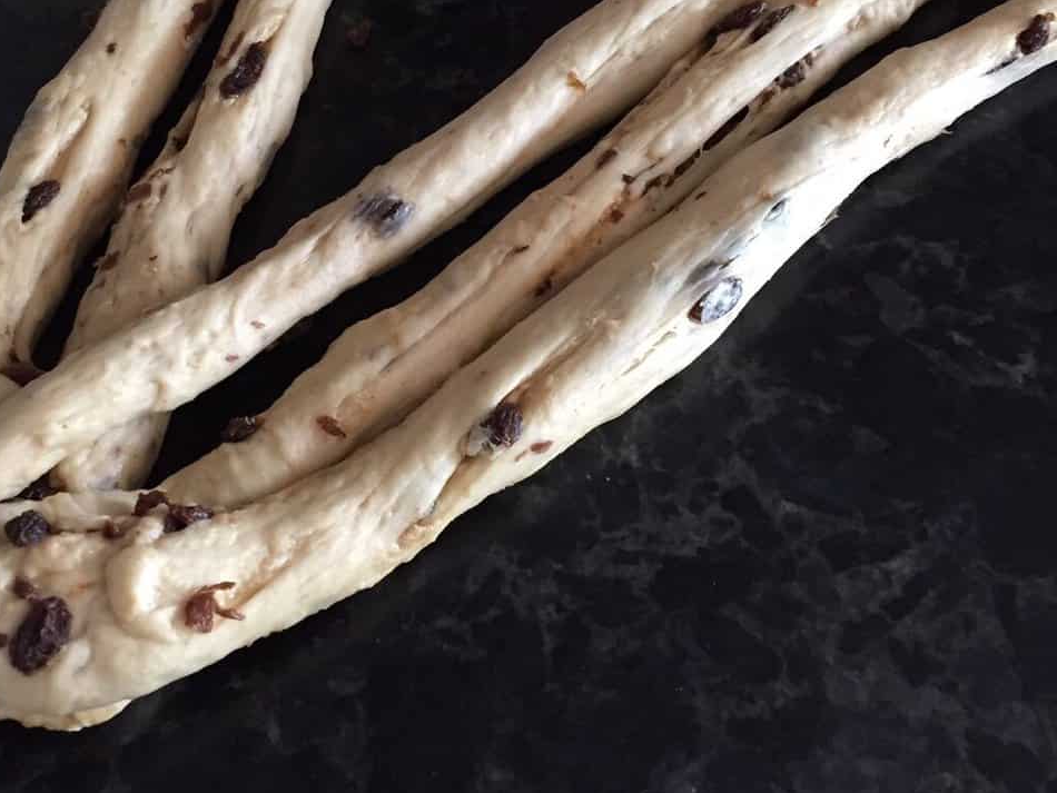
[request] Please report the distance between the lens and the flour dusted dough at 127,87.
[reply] ~54.8 cm.
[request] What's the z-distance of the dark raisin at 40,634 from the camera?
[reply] ~44.8 cm.
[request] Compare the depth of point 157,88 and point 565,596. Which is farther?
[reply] Point 157,88.
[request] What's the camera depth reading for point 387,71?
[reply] ~57.7 cm.
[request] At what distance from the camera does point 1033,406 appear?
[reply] ~50.5 cm.
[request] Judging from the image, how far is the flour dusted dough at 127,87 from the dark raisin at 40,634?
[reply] ~15.3 cm.
